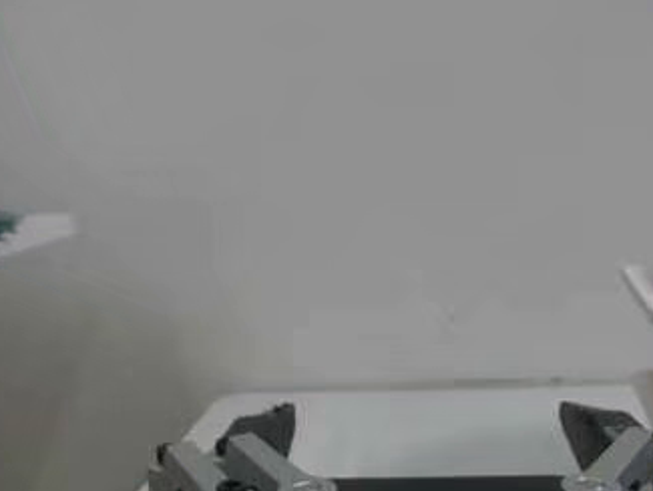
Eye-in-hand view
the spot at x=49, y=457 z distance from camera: 31.1 inches
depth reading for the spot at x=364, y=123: 25.2 inches
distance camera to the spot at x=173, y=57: 26.2 inches
